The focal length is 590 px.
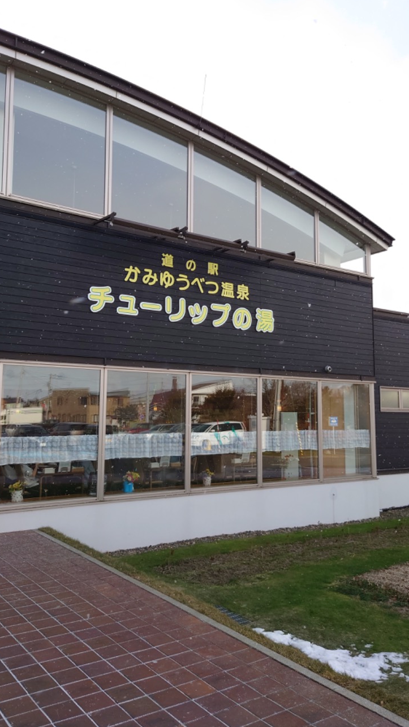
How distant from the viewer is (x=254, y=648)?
401 cm

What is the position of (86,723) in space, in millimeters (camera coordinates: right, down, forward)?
(-595, 1810, 2989)

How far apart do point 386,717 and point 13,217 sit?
6.68m

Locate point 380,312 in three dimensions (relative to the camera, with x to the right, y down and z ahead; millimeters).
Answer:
(3915, -1136, 13051)

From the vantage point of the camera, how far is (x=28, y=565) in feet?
19.1

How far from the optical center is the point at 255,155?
32.9ft

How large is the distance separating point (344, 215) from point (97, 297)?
5.66m

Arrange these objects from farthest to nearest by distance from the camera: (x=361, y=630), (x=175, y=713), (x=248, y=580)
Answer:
(x=248, y=580) → (x=361, y=630) → (x=175, y=713)

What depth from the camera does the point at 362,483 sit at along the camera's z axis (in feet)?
37.6

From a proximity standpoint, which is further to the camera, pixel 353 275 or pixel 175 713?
pixel 353 275

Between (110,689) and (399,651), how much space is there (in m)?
2.75

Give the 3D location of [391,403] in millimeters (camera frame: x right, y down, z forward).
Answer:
(4276, 914, 13439)

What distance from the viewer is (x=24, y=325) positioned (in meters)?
7.50

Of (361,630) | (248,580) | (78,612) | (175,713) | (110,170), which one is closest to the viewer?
(175,713)

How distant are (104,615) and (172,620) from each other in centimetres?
52

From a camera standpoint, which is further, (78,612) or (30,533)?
(30,533)

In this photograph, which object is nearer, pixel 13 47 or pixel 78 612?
pixel 78 612

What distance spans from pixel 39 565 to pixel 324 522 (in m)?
6.26

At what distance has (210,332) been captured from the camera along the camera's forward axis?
9391 mm

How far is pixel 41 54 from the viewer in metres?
7.70

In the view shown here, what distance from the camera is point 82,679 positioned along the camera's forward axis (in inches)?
136

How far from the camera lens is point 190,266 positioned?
30.2 ft

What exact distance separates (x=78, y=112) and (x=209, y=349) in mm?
4001
